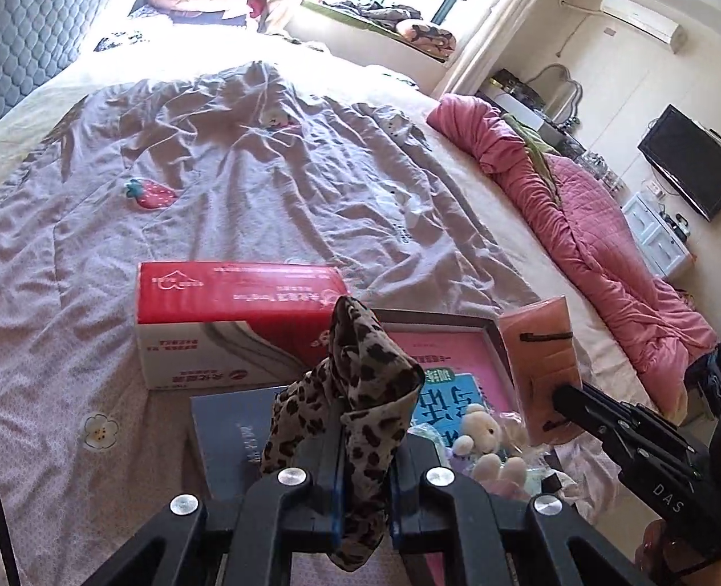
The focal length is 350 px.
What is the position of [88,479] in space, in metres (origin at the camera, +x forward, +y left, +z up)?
(0.168, 0.198, -0.129)

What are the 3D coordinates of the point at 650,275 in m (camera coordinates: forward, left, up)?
(0.868, -0.958, 0.078)

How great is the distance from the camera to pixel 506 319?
0.636 ft

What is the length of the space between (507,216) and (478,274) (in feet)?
1.302

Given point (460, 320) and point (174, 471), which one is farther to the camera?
point (460, 320)

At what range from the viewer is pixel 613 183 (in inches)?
79.91

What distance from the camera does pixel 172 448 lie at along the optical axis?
0.223m

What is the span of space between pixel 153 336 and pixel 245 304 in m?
0.071

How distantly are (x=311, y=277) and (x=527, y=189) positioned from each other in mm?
896

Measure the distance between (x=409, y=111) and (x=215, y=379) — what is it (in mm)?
1234

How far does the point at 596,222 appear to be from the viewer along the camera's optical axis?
2.943ft

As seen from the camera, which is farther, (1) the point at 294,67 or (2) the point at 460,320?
(1) the point at 294,67

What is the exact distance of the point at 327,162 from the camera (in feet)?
1.984

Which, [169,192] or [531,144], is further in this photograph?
[531,144]

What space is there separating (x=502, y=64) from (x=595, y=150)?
1.227 m

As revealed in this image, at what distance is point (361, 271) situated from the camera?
17.61 inches

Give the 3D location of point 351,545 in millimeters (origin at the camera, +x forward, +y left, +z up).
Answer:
(100, 4, -88)

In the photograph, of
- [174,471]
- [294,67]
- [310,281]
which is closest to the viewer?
[174,471]

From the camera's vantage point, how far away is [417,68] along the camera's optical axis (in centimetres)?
258.5

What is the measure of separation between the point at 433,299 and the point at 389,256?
88 mm

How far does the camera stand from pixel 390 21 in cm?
238.2

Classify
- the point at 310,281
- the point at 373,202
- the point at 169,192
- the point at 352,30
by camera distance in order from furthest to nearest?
the point at 352,30
the point at 373,202
the point at 169,192
the point at 310,281

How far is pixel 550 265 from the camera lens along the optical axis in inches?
32.39
